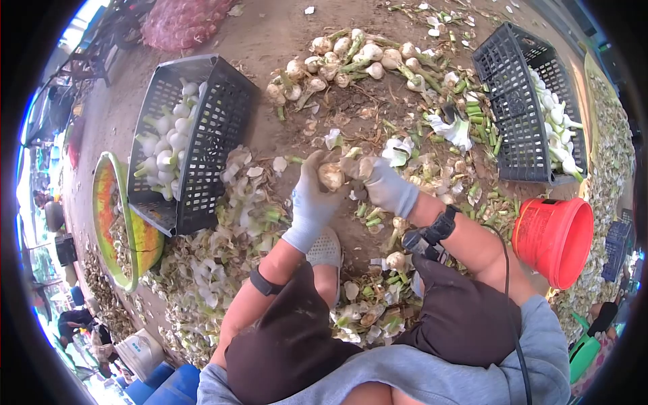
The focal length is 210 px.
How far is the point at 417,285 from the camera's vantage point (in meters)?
0.538

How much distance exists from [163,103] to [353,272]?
79.6 cm

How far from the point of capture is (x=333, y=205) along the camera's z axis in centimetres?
33.4

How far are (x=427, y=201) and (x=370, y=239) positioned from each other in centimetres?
28.2

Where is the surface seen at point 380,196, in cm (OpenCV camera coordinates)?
(7.5, -0.4, 33.1)

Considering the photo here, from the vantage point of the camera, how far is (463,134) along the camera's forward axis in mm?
474

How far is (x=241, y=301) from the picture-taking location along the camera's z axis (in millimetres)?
293

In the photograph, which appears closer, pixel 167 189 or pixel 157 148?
pixel 157 148

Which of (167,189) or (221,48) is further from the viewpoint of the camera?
(221,48)

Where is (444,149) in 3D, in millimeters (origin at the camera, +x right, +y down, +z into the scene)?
(305, -137, 508)

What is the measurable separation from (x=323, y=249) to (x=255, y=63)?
62.4cm

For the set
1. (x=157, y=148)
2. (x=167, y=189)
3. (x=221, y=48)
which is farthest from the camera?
(x=221, y=48)

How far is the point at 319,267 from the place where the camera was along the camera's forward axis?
1.728ft

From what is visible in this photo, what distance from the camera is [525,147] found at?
364 mm

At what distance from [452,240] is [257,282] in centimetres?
32.8

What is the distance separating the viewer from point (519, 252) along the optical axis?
18.55 inches

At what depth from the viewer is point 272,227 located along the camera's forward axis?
0.566m

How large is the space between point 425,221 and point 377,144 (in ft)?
0.905

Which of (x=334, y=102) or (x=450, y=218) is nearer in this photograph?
(x=450, y=218)

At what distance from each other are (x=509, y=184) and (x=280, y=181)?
74.0 centimetres

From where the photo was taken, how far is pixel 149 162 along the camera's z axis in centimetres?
41.7

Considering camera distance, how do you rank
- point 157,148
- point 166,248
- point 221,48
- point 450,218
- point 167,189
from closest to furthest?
point 450,218, point 157,148, point 167,189, point 221,48, point 166,248

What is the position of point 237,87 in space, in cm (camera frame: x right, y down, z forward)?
(-25.7, -29.9, 45.5)
